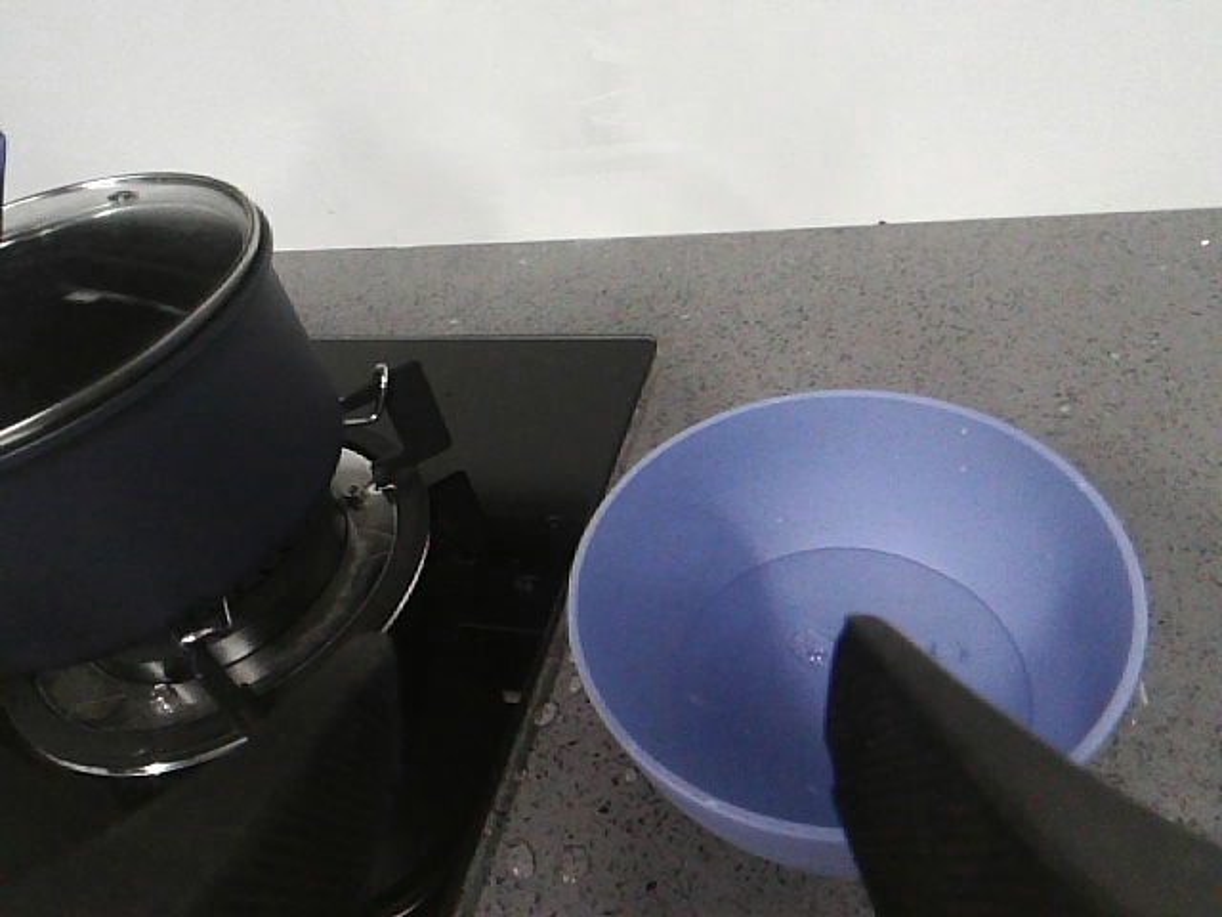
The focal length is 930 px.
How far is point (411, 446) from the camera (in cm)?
40.2
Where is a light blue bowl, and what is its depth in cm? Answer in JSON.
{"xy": [795, 514], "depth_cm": 31.9}
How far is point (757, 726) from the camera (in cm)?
28.8
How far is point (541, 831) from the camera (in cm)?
29.0
